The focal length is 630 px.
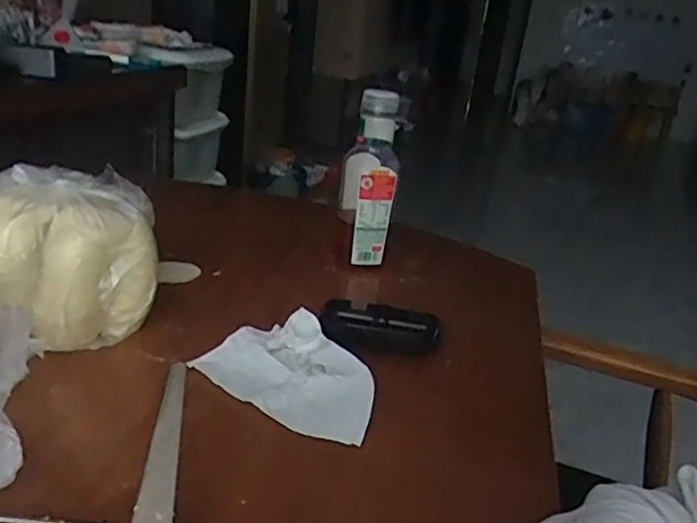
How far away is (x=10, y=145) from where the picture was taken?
3.430 ft

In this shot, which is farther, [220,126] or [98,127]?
[220,126]

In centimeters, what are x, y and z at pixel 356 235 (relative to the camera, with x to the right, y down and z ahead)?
(0.9, -3.1, 73.4)

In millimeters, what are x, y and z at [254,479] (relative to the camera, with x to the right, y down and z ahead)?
(-61, 141, 404)

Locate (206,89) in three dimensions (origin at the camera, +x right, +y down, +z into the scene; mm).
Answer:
(-390, -470, 1719)

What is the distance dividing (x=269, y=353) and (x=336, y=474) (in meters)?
0.144

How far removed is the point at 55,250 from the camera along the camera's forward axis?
491mm

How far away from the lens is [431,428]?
0.467 metres

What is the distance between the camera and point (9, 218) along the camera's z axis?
494 millimetres

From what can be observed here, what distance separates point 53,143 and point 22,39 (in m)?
0.245

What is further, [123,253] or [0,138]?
[0,138]

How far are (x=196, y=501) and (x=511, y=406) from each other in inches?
10.26

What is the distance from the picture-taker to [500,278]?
78.0 centimetres

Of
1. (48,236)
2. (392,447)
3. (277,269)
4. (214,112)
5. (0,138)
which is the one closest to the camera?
(392,447)

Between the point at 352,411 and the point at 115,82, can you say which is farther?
the point at 115,82

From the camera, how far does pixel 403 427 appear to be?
462 mm

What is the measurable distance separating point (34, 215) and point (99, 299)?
83 millimetres

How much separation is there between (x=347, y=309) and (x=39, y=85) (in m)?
0.827

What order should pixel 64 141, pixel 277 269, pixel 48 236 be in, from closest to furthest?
pixel 48 236
pixel 277 269
pixel 64 141

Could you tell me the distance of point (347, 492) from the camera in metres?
0.406

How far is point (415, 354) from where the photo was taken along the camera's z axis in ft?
1.884

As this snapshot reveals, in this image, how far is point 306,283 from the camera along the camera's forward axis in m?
0.734

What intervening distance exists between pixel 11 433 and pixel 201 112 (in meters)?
1.493
